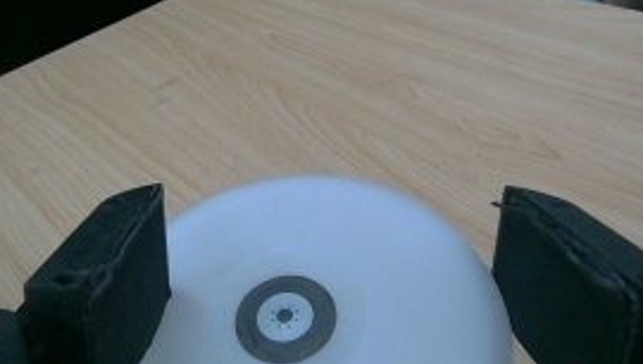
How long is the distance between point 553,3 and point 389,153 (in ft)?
0.745

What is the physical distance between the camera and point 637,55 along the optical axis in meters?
0.362

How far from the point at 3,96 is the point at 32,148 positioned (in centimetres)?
9.9

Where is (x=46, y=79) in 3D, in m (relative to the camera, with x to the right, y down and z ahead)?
(-0.237, -0.088, 0.431)

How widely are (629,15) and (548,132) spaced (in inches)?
6.40

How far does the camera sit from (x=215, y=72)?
1.340 ft

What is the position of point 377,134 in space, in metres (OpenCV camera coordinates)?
(0.035, -0.030, 0.329)

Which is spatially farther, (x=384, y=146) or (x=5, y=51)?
(x=5, y=51)

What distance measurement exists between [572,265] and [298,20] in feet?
1.370

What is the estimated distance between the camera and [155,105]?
381mm

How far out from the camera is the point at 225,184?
307 millimetres

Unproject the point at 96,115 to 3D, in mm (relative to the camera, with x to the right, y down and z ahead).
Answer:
(-170, -50, 380)

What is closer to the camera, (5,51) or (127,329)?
(127,329)

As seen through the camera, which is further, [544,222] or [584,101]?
[584,101]

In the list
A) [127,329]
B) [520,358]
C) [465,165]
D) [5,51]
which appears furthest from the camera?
[5,51]

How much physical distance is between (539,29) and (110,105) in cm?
33.1

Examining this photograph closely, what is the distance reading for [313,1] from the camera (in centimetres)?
48.5

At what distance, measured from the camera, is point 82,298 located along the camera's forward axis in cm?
6.2

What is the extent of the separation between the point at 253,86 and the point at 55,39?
21.81 inches

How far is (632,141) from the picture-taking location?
0.983ft

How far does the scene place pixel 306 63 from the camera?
40.3cm

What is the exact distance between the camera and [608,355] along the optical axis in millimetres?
71

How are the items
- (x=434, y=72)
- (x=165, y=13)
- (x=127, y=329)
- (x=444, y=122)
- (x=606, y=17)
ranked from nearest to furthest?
(x=127, y=329) → (x=444, y=122) → (x=434, y=72) → (x=606, y=17) → (x=165, y=13)
